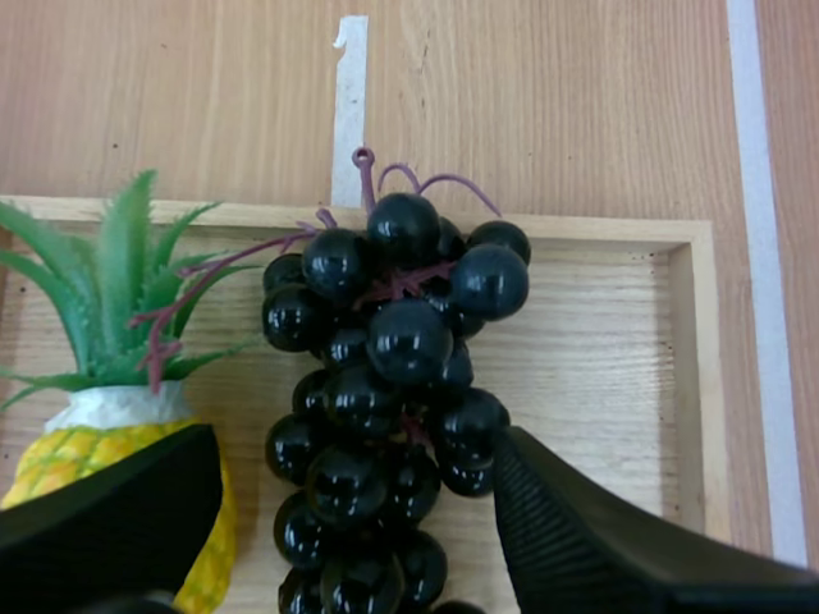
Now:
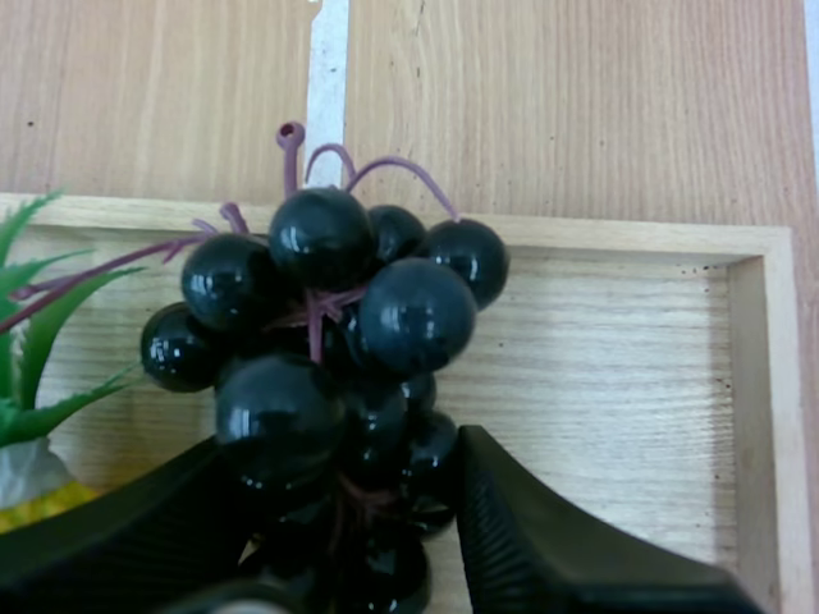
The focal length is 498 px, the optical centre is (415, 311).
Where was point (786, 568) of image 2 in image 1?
[708, 481]
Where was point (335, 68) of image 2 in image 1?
[356, 100]
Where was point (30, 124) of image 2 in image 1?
[114, 146]
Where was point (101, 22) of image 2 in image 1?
[171, 66]
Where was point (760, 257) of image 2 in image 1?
[688, 244]
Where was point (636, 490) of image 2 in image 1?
[598, 430]
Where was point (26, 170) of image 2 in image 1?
[112, 182]
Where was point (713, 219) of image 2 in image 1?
[657, 216]
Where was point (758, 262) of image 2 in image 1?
[687, 248]
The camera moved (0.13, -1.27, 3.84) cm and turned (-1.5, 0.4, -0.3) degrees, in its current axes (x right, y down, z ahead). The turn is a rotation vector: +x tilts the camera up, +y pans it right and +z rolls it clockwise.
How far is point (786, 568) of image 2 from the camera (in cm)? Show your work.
Same point in image 1: (708, 481)
Lens distortion: small
Corrected for the turn = (708, 481) rotated by (1.5, -0.4, 0.3) degrees = (700, 467)
Shift in y = 467 - 568 = -101 px
Pixels from centre = 467 - 311 = 156 px
Depth = (focal length * move down - pixels from centre * move ahead) / shift = (498 * (-1.27) - 156 * 3.84) / (-101) = (-632.46 - 599.04) / (-101) = -1231.5 / (-101) = 12.2 cm
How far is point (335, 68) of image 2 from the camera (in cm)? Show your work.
Same point in image 1: (356, 100)
Lens distortion: small
Corrected for the turn = (356, 100) rotated by (1.5, -0.4, 0.3) degrees = (353, 84)
Shift in x = 353 - 335 = 18 px
Pixels from centre = 353 - 415 = -62 px
Depth = (focal length * move right - pixels from centre * move ahead) / shift = (498 * 0.13 - (-62) * 3.84) / 18 = (64.74 - (-238.08)) / 18 = 302.82 / 18 = 16.8 cm
